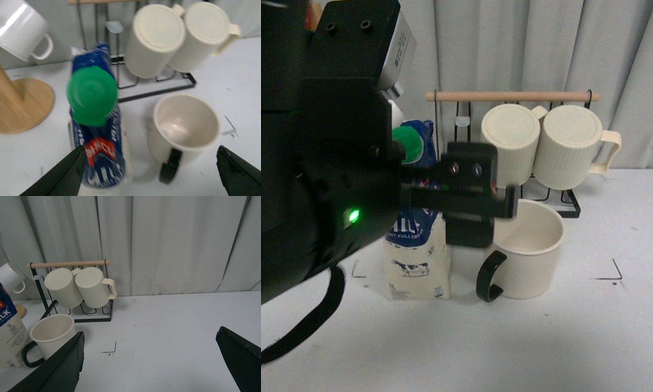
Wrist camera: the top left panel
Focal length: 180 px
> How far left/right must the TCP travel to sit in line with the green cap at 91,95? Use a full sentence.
The sideways correction needed to align the end effector with the green cap at 91,95 is 32mm to the left.
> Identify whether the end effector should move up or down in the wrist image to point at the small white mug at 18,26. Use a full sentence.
In the wrist camera image, pointing straight at the small white mug at 18,26 requires the gripper to move up.
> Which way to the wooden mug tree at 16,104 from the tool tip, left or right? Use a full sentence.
Relative to my fingers, the wooden mug tree at 16,104 is on my left.
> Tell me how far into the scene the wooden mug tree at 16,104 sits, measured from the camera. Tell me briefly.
The wooden mug tree at 16,104 sits 311mm from the camera.
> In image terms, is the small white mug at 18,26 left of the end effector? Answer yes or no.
Yes.
